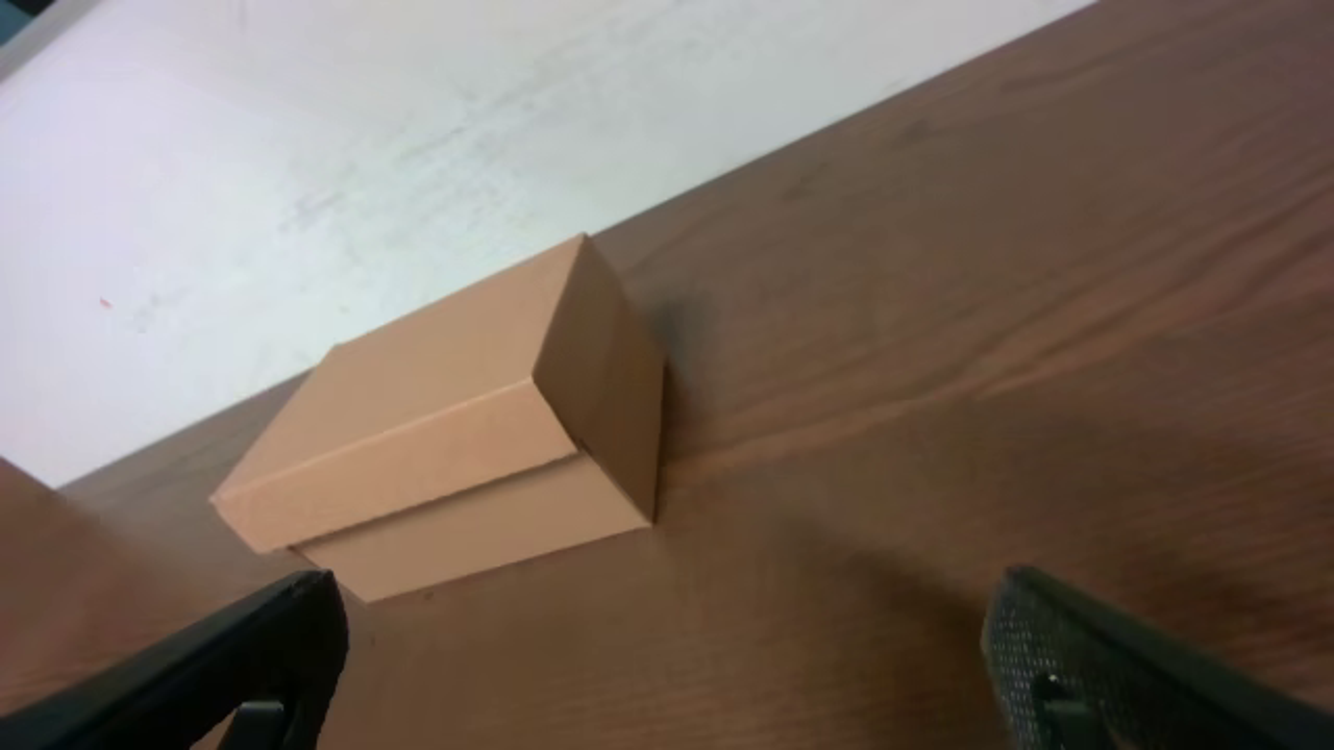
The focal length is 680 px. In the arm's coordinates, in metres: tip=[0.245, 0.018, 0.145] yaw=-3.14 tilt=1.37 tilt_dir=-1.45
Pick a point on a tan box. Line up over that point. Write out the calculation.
Tan box: at (451, 459)
Spot straight below the gripper: below the image
Gap right in the image ~ -0.141 m
Gap up in the image ~ 0.155 m
Image right, in the arm's axes = (cos(yaw), sin(yaw)) = (cos(-3.14), sin(-3.14)) = (-1.000, -0.002)
Image up, in the arm's axes = (-sin(yaw), cos(yaw)) = (0.002, -1.000)
Move = gap right * image right + gap up * image up = -0.141 * (-1.000, -0.002) + 0.155 * (0.002, -1.000) = (0.141, -0.155) m
New position = tip + move = (0.245, 0.018) + (0.141, -0.155) = (0.386, -0.137) m
Distance to move = sqrt(0.141**2 + (-0.155)**2) = 0.210 m
Lined up before moving (within 0.02 m)? 0.210 >= 0.02, so no
